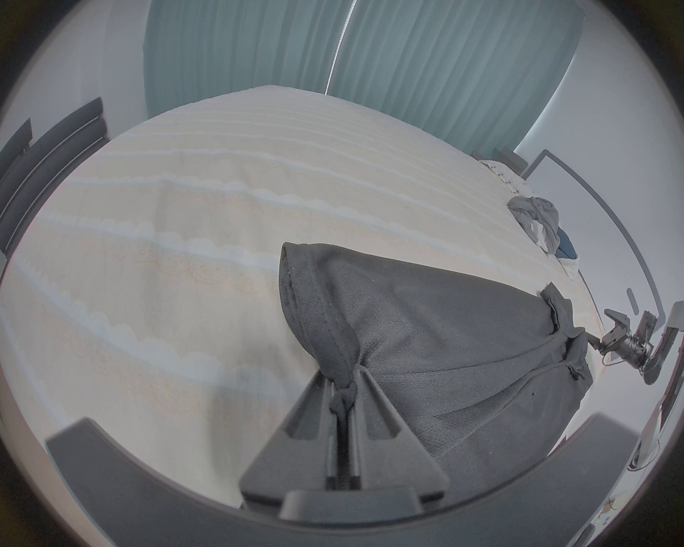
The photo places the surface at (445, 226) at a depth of 23 cm.
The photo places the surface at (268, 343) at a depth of 10 cm.
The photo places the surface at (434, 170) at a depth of 37 cm.
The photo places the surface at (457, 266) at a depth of 19 cm.
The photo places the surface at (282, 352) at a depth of 10 cm.
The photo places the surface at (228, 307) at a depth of 10 cm.
